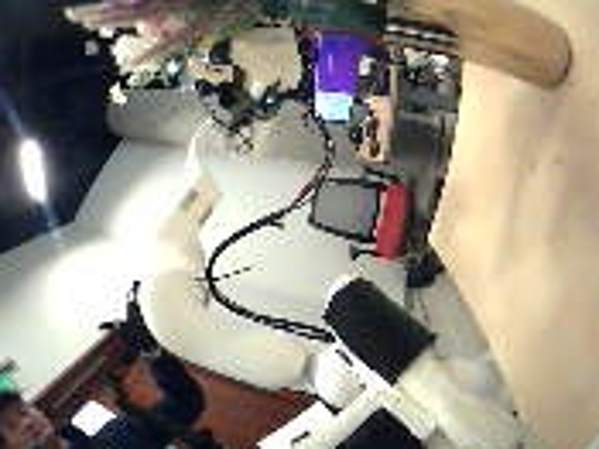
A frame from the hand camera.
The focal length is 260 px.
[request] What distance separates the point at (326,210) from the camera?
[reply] about 2182 mm
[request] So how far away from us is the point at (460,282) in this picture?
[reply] about 526 mm
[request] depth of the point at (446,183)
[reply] about 654 mm
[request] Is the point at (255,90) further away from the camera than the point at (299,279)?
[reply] no
